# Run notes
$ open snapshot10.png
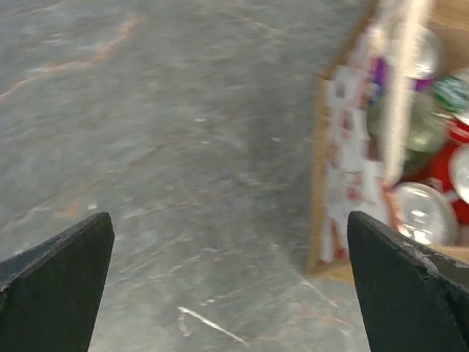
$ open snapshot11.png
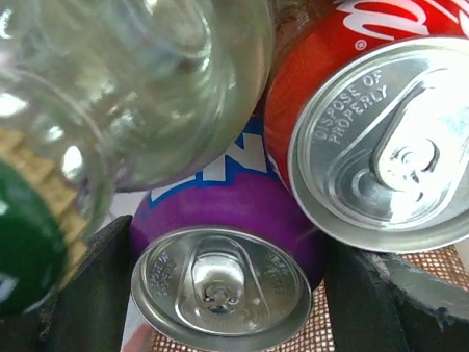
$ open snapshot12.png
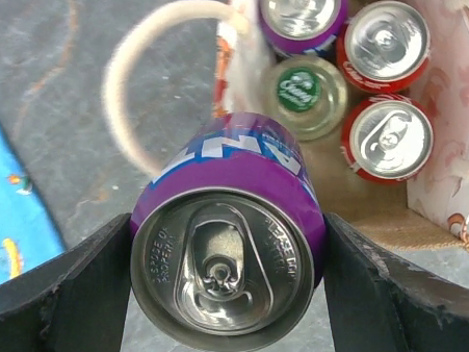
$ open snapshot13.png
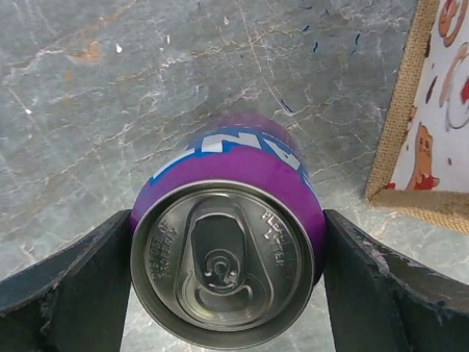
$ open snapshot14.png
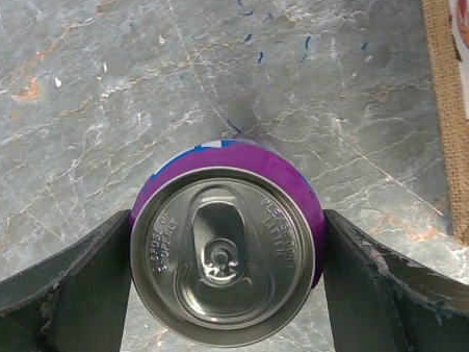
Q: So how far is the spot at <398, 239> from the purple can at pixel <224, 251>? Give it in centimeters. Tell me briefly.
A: About 15.3 cm apart.
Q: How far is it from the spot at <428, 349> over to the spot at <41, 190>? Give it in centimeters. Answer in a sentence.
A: I get 25.2 cm.
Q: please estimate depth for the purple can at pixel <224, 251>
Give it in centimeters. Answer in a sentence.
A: It's 11.6 cm away.
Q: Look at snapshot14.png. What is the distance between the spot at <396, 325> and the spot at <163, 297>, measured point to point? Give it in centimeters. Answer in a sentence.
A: The distance is about 6.8 cm.
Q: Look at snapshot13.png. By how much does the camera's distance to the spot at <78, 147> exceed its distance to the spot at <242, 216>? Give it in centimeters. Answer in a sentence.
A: It's 14.9 cm farther away.
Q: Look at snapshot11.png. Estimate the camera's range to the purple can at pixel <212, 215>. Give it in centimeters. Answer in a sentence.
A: The purple can at pixel <212, 215> sits about 10.5 cm away.
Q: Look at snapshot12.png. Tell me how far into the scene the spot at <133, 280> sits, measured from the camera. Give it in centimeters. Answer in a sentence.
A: That's 12.1 cm.
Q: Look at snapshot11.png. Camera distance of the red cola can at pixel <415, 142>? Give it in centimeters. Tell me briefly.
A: 8.1 cm from the camera.
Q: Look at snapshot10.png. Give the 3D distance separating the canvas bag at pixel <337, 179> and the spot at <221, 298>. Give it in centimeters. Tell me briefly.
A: Estimated: 14.7 cm.
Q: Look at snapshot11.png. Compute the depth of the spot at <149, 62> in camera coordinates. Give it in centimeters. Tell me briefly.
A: About 7.8 cm.
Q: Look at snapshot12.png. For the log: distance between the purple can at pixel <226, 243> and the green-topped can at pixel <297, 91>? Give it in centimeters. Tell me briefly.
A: Straight line: 14.9 cm.
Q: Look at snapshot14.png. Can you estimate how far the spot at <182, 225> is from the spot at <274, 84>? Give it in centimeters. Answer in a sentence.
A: That's roughly 13.9 cm.
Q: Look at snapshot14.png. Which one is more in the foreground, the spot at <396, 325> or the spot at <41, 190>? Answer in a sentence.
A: The spot at <396, 325> is closer.
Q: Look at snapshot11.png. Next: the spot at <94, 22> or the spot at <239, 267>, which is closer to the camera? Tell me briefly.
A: Going with the spot at <94, 22>.
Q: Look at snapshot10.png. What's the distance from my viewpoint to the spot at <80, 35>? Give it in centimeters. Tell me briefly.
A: Maybe 41.8 cm.
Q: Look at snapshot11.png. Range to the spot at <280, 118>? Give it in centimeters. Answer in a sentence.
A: I'd say 9.0 cm.
